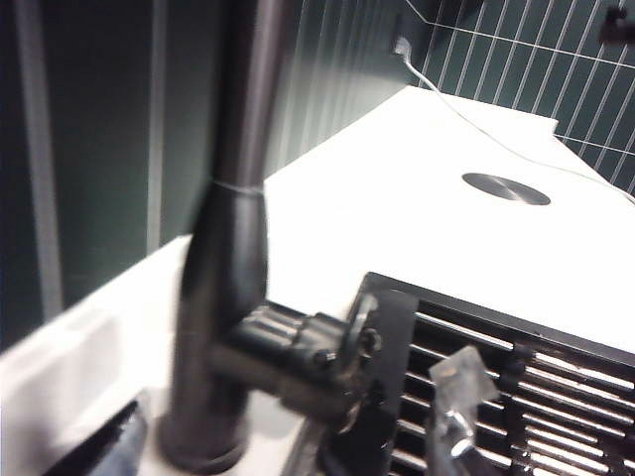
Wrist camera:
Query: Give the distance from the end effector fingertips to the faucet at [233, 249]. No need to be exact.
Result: 0.09 meters
